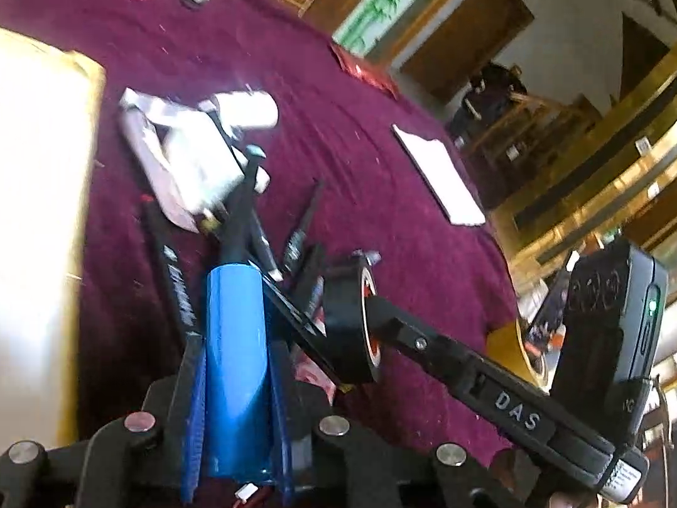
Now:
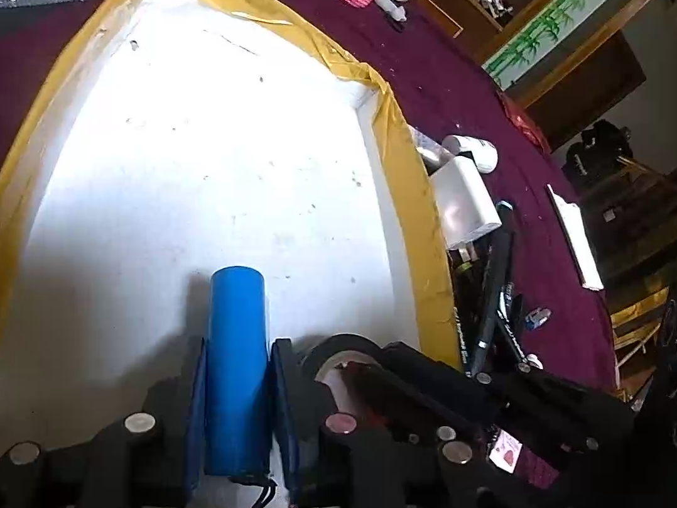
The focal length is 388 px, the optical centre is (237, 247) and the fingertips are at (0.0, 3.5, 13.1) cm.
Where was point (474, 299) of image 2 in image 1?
[216, 258]
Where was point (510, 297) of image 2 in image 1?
[298, 247]
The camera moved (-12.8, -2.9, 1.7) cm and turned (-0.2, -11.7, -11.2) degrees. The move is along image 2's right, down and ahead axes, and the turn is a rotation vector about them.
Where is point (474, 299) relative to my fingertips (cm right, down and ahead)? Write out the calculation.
Match in image 1: (216, 258)
Lens distortion: too large to triangulate
Depth ≈ 23.5 cm
Right of the camera ≈ 16.6 cm
Down from the camera ≈ 3.7 cm
Offset = (right, down, depth) - fingertips = (16.6, 3.7, 23.5) - (0.0, 3.5, 13.1) = (16.6, 0.2, 10.4) cm
If I closed now, would that point be between the fingertips? no
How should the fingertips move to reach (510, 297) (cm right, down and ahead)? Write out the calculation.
Match in image 1: (298, 247)
Lens distortion: too large to triangulate
Depth ≈ 26.9 cm
Right of the camera ≈ 23.2 cm
Down from the camera ≈ 4.2 cm
Offset = (right, down, depth) - fingertips = (23.2, 4.2, 26.9) - (0.0, 3.5, 13.1) = (23.2, 0.7, 13.8) cm
If I closed now, would that point be between the fingertips? no
